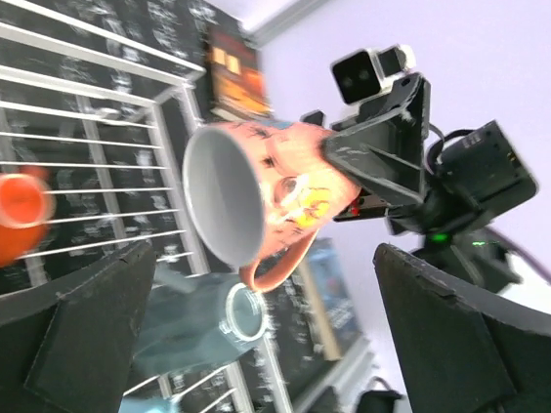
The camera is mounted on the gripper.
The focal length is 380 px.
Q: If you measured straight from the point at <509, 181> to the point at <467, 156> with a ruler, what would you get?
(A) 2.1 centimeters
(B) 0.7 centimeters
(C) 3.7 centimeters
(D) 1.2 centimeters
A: C
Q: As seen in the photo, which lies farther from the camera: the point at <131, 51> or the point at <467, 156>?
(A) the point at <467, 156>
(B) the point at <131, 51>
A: B
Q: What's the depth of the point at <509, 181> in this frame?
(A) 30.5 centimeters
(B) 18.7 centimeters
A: A
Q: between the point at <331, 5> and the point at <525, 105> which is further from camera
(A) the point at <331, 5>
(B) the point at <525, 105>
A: A
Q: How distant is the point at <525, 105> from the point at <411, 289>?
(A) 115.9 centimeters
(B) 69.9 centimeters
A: B
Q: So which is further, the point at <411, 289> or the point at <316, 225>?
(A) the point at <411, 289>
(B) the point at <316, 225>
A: B
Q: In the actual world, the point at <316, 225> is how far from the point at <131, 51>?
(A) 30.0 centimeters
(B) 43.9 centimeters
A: B
